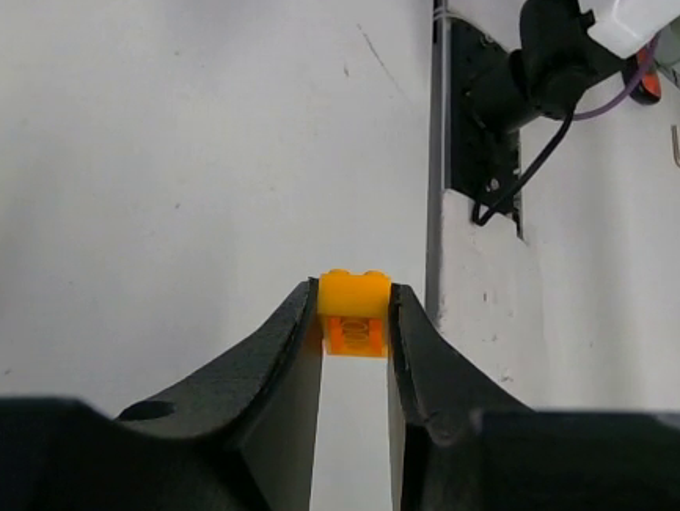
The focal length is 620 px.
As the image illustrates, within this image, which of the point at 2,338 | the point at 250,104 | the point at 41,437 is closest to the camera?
the point at 41,437

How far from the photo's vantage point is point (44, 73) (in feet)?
1.124

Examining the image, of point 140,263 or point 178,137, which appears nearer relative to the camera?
point 140,263

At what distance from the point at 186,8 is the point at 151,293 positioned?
200 millimetres

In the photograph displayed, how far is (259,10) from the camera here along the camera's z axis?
452 mm

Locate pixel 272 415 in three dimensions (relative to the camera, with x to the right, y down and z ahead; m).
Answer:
(-0.008, 0.019, 0.073)

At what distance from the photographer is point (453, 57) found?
561mm

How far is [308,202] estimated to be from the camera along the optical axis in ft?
1.393

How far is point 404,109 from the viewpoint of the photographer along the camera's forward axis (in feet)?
1.688

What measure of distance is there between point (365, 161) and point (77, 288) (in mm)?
230

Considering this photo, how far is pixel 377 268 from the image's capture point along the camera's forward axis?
1.451 ft

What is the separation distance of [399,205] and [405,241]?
30 mm

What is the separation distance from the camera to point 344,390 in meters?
0.085

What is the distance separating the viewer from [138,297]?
337 mm

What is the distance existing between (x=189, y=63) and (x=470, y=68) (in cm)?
28.4

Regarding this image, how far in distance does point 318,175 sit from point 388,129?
9.3 centimetres

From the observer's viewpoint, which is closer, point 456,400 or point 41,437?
point 41,437

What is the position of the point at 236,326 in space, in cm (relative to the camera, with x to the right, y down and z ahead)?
(-6.0, 4.1, 36.5)

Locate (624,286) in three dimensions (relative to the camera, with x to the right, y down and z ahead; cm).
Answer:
(30.8, 3.4, 64.9)

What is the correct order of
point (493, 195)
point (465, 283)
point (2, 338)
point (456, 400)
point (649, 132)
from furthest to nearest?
point (649, 132) > point (493, 195) > point (465, 283) > point (2, 338) > point (456, 400)

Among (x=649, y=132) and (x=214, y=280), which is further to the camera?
(x=649, y=132)

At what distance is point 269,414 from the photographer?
0.244ft

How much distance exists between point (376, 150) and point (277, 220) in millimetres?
119
